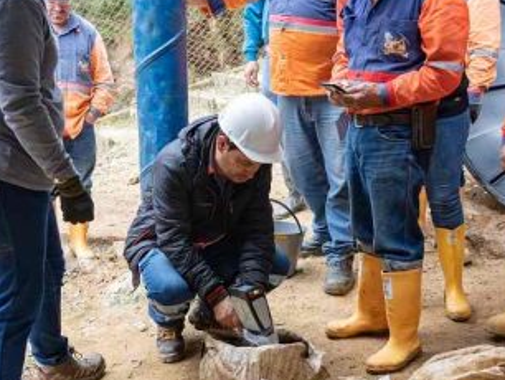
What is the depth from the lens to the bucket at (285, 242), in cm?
434.8
